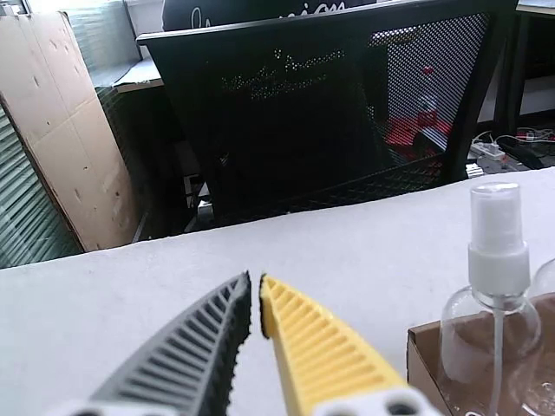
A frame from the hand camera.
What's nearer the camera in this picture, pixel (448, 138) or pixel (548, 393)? pixel (548, 393)
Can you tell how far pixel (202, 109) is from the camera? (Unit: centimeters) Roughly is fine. 52 cm
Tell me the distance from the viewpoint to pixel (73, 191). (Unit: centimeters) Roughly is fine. 90 cm
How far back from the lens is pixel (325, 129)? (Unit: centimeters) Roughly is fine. 56 cm
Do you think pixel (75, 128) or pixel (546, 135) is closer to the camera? pixel (75, 128)
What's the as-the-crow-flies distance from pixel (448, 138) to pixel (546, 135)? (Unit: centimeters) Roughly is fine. 149 cm
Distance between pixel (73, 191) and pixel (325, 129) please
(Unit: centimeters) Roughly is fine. 64 cm
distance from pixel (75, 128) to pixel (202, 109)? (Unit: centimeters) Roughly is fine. 59 cm
